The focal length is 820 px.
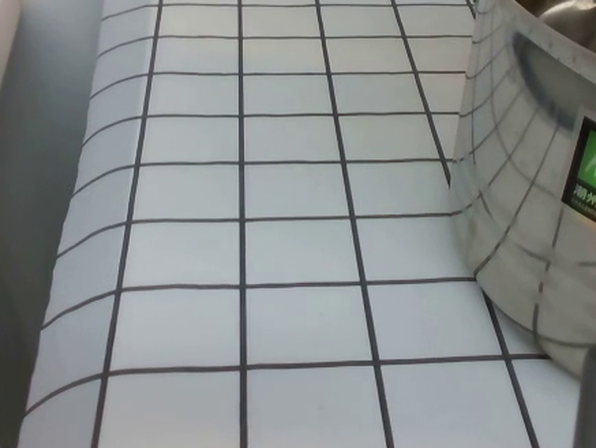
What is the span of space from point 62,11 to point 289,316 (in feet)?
1.177

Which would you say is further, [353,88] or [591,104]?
[353,88]

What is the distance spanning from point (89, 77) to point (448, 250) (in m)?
0.365

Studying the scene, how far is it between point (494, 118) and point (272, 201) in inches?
4.87

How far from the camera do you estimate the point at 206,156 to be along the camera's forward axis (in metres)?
0.406

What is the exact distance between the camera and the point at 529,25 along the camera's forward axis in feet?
0.795

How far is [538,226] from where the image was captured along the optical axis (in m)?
0.285

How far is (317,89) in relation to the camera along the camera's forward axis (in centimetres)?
45.5

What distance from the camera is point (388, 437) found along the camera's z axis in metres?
0.289

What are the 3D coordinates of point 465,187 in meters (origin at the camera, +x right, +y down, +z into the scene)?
(0.069, -0.015, 0.337)

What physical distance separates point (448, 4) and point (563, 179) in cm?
30.2

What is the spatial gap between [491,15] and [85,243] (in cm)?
19.9

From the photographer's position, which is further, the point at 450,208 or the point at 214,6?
the point at 214,6

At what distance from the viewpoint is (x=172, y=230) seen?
366mm

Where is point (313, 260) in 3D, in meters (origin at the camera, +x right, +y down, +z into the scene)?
(0.006, 0.016, 0.353)

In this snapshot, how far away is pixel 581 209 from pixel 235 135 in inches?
8.01

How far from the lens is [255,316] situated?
0.329 meters

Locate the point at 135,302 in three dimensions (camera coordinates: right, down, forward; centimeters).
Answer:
(-6.5, 3.1, 33.3)

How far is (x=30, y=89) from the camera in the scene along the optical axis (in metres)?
0.628

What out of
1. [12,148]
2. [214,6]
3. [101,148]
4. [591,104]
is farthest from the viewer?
[12,148]

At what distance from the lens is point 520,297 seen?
0.310 m

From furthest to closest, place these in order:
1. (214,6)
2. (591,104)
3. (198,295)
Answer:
(214,6), (198,295), (591,104)
